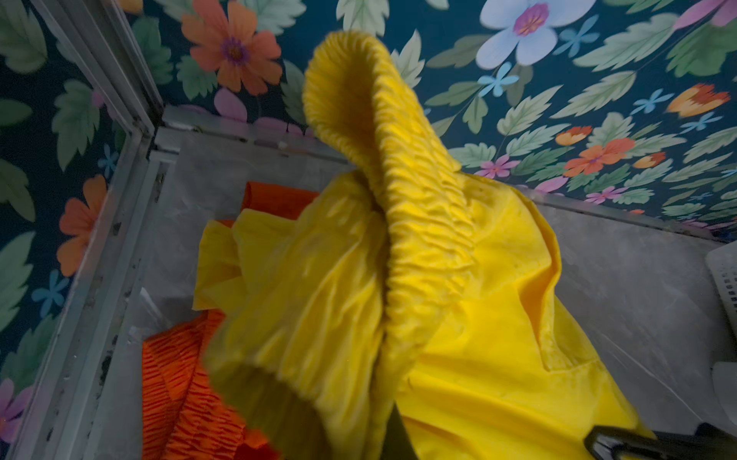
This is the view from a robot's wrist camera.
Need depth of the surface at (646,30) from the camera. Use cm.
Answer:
22.8 centimetres.
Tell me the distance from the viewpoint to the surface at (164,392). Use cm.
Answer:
19.0 centimetres.
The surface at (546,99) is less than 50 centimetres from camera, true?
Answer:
Yes.
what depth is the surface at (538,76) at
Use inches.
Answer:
10.5 inches.
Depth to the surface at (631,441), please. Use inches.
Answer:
6.2 inches.
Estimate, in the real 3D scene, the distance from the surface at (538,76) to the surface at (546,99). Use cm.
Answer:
3.9 centimetres.
